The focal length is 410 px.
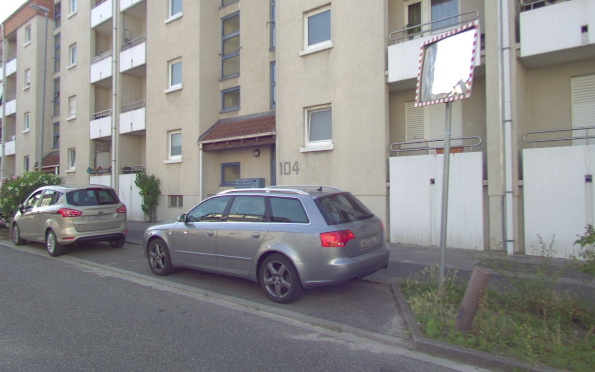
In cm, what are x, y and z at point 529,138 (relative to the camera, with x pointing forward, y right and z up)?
(959, 517, 105)

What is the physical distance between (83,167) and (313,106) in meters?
14.2

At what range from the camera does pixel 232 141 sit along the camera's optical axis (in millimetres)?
13334

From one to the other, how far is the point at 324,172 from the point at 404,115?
2620mm

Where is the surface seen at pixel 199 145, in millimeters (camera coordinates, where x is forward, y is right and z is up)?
(14367, -3527, 1405)

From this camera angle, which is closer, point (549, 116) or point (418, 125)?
point (549, 116)

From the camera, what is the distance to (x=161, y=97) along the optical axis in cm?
1595

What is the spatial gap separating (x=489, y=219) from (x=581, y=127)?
272 cm

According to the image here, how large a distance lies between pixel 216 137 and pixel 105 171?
944cm

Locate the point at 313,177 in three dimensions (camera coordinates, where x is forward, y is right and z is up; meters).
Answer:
(11.58, 0.42, 0.23)

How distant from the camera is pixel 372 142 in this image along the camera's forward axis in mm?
10523

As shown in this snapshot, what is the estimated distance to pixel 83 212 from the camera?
858cm

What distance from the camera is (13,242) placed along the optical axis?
10.2 meters

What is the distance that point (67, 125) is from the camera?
2118cm

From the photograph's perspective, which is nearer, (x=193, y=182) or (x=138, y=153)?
(x=193, y=182)

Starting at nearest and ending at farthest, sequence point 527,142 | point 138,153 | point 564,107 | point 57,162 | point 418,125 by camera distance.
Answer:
point 527,142 < point 564,107 < point 418,125 < point 138,153 < point 57,162

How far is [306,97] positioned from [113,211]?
6.02 meters

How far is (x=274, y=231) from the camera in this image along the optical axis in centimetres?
527

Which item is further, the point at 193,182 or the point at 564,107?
the point at 193,182

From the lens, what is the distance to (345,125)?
11.0 metres

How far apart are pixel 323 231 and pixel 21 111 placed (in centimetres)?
2815

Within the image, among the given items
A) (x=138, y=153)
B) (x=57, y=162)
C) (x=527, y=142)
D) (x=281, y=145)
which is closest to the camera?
(x=527, y=142)

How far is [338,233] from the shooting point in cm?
496
